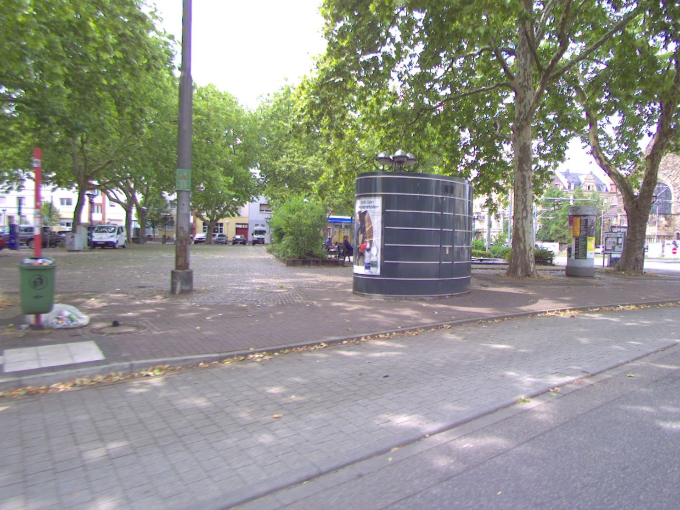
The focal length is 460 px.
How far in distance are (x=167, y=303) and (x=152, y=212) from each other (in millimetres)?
70024

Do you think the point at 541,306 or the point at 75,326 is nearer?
the point at 75,326

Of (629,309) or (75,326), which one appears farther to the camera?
(629,309)

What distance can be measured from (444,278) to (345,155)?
40.5ft

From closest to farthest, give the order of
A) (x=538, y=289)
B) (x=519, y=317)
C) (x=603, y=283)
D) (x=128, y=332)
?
(x=128, y=332), (x=519, y=317), (x=538, y=289), (x=603, y=283)

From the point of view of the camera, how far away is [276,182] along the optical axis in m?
59.5

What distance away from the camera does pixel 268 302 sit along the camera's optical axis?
30.4ft

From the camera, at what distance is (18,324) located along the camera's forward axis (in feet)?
22.7

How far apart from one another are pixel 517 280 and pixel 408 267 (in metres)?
6.18

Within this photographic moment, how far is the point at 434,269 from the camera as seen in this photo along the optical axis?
33.8ft

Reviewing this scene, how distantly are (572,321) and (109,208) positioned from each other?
82757mm

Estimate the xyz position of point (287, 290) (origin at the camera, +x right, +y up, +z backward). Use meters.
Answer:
(-1.25, -0.82, -11.09)

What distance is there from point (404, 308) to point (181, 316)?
4209 mm

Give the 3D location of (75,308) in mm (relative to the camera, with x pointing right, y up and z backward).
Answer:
(-4490, -882, -8111)

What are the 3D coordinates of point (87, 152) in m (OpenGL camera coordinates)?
(-20.64, 8.11, -38.69)

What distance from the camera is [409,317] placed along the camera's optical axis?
8.39 meters

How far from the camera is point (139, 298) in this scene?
31.0ft

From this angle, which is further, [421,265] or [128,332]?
[421,265]

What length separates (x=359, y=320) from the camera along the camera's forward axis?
8008 millimetres

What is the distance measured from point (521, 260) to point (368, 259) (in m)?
8.15

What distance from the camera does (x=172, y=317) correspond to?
24.9ft

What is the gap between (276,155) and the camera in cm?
5853

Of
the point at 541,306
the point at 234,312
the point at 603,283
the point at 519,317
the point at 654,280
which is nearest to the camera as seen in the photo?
the point at 234,312
